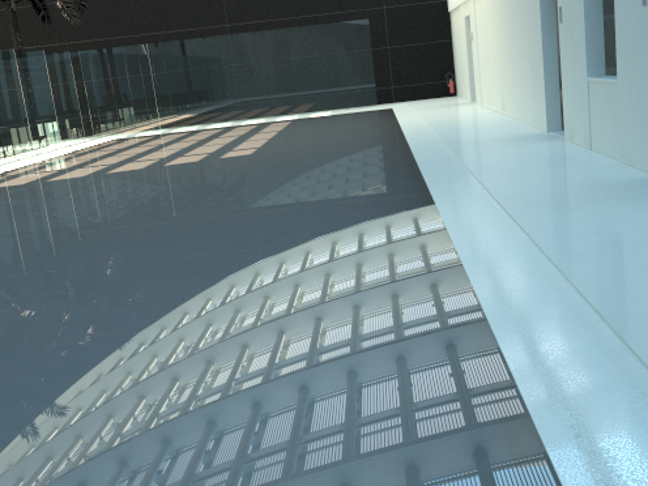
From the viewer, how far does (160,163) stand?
74.0ft

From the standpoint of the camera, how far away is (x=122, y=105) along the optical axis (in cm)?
3836

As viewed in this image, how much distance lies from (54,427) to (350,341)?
1.70 m

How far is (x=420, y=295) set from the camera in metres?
7.12

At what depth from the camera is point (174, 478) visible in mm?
4243

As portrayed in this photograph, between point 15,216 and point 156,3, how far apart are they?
81.5ft

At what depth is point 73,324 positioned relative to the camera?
24.7 ft

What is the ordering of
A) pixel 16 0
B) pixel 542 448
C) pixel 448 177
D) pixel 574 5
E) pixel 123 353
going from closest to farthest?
pixel 542 448, pixel 123 353, pixel 448 177, pixel 574 5, pixel 16 0

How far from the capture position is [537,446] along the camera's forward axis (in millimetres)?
4106

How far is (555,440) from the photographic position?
4.13 metres

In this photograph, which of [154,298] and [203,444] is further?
[154,298]

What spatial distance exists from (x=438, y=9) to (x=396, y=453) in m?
35.7

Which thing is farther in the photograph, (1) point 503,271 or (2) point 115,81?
(2) point 115,81

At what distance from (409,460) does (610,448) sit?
2.40ft

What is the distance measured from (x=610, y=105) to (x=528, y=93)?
751cm

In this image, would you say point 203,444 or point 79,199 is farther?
point 79,199

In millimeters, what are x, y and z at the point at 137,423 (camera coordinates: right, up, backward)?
(-827, -800, -5042)

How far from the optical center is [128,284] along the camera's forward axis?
29.2ft

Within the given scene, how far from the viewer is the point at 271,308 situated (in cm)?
727

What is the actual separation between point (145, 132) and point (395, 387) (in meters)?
33.6

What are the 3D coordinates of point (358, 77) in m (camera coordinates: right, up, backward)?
(1.14, 5.15, -37.92)

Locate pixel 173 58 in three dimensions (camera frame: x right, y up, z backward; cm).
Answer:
(-473, 569, -3807)

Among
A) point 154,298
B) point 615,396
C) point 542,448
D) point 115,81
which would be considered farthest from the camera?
point 115,81
